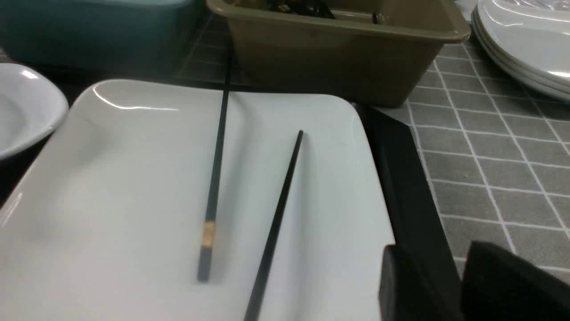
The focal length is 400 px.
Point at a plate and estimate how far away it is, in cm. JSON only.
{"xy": [134, 178], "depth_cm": 28.8}
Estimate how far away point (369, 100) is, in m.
0.402
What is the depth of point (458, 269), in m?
0.262
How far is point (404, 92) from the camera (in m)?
0.389
